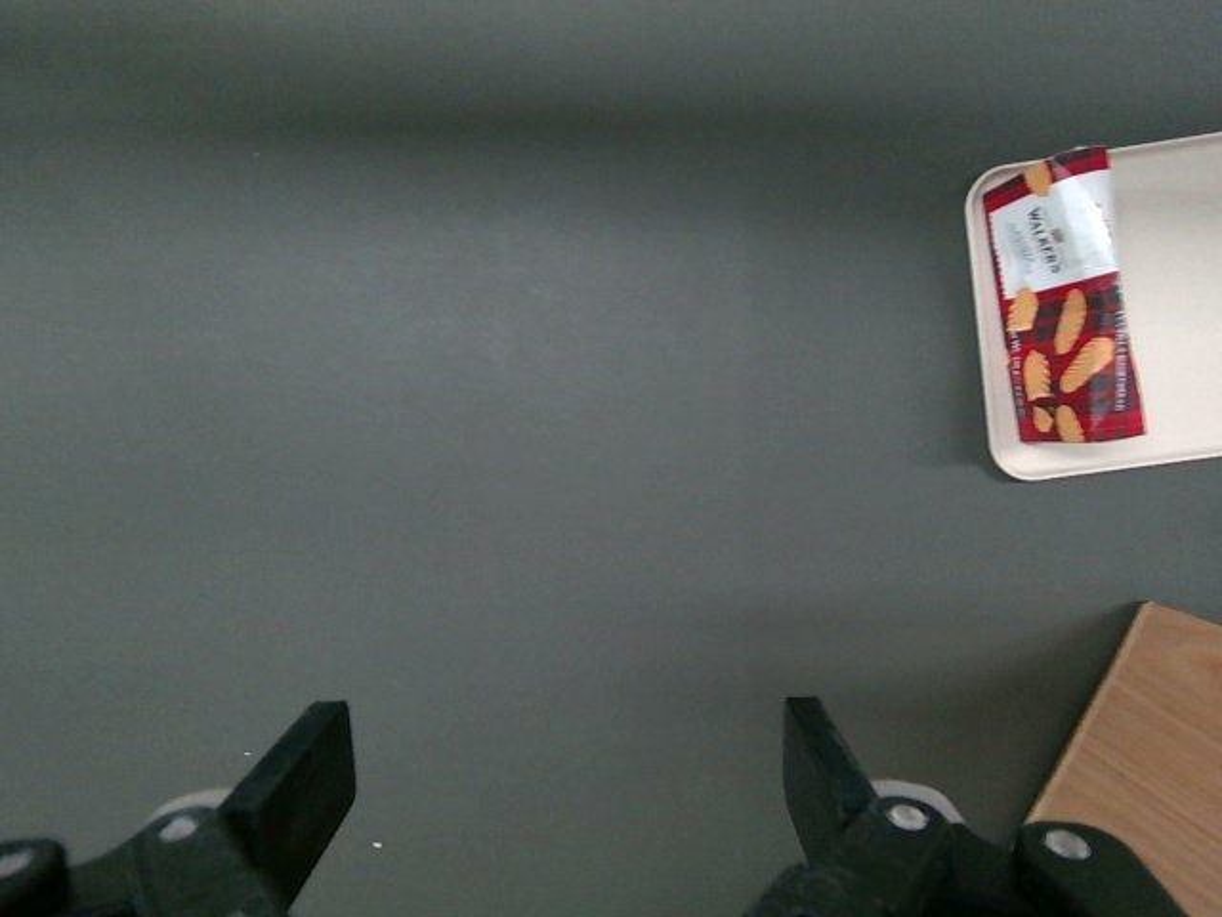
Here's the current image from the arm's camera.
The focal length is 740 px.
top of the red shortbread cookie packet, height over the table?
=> 10.7 cm
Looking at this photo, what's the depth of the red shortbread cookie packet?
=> 55.7 cm
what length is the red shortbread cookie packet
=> 21.2 cm
